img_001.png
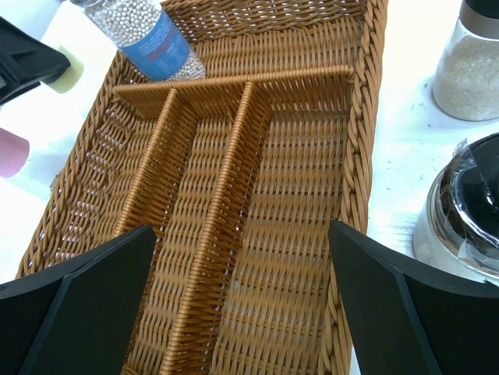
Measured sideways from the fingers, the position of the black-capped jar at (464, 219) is 3.6 in to the right.
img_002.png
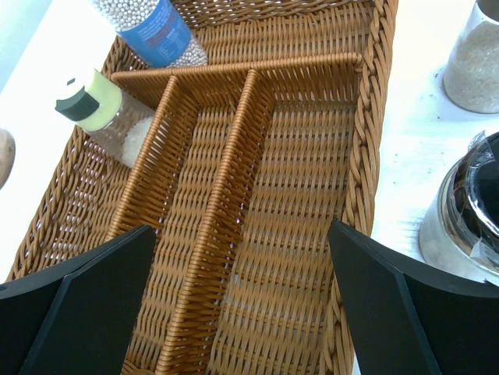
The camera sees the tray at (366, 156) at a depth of 7.3 in.
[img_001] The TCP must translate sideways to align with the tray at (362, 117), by 3.2 in to the right.
